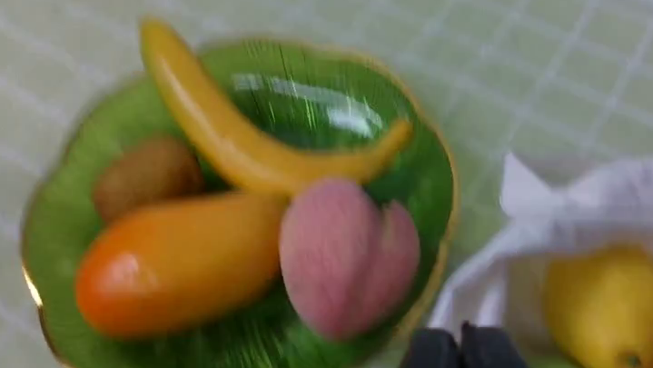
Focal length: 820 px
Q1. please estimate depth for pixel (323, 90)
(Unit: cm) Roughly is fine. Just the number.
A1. 55

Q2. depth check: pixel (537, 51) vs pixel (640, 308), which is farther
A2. pixel (537, 51)

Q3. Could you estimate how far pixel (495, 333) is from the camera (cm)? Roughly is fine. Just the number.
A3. 11

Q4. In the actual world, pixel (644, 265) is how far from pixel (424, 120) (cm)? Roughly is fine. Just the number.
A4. 17

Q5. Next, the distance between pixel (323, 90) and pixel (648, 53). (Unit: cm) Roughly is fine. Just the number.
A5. 25

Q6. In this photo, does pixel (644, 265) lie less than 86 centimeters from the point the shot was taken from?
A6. Yes

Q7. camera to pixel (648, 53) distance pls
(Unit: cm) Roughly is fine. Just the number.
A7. 59

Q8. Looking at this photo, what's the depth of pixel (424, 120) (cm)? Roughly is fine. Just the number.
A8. 51

